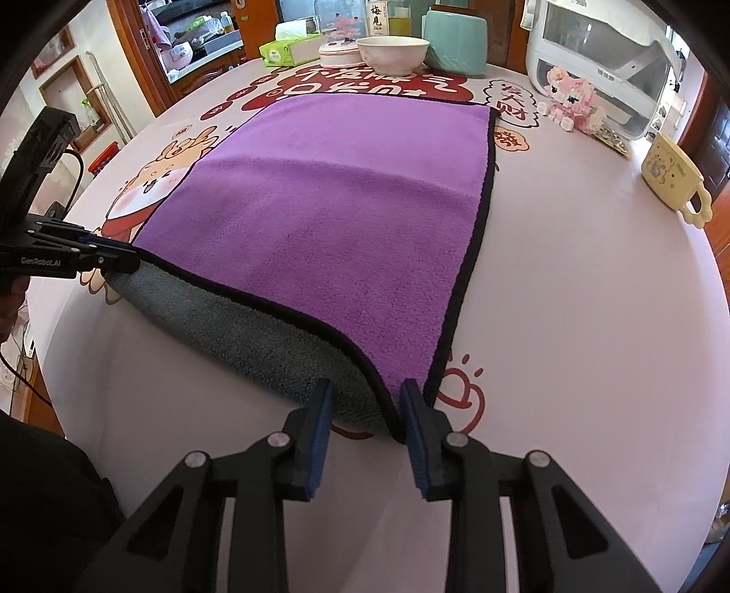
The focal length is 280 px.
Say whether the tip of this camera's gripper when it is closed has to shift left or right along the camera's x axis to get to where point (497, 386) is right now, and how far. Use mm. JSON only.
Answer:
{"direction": "right", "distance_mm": 67}

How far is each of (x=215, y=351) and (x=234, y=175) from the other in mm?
168

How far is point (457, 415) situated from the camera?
0.12m

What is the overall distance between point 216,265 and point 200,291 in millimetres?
23

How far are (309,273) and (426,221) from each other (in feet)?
0.27

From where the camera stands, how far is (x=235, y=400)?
0.14 m

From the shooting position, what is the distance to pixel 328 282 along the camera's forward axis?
15.7 cm

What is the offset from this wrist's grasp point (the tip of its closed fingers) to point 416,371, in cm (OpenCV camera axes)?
(2.4, -0.9, 0.3)

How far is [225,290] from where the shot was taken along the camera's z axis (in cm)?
15.3

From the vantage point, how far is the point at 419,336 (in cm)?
14.0

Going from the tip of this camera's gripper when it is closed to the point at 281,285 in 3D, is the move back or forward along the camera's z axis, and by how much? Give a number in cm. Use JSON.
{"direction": "forward", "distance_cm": 2.9}

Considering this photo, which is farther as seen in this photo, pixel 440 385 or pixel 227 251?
pixel 227 251

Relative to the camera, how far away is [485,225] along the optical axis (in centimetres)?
16.8

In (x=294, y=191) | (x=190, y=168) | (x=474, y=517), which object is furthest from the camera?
(x=190, y=168)

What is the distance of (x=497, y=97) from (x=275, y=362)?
43.0cm

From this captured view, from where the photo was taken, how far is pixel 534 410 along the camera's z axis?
4.78 inches

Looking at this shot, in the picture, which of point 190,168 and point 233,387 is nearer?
point 233,387

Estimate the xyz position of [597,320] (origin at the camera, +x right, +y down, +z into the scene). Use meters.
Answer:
(0.152, 0.005, 0.137)

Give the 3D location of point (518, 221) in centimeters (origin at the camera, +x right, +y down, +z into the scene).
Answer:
(11.0, -6.7, 17.2)

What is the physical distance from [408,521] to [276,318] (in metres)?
0.12

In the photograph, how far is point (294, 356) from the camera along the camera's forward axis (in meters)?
0.13

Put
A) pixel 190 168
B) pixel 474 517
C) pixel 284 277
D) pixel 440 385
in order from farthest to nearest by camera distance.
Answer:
pixel 190 168, pixel 284 277, pixel 440 385, pixel 474 517

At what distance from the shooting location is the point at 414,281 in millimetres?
153

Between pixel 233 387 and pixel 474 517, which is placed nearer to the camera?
pixel 474 517

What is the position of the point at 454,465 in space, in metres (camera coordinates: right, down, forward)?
(0.025, 0.042, 0.067)

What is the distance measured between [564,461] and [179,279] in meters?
0.27

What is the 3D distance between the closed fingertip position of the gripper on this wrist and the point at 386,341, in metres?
0.03
